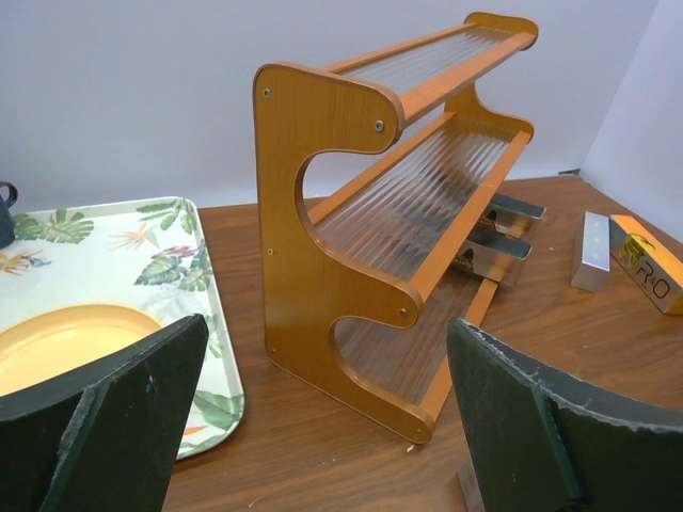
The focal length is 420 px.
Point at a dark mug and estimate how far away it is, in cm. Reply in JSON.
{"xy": [5, 219], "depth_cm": 55.0}
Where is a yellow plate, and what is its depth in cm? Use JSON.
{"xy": [56, 341], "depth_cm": 43.0}
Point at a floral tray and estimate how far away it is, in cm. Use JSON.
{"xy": [133, 253], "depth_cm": 57.1}
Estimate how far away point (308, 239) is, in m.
0.327
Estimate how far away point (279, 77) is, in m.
0.267
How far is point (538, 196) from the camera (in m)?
0.827
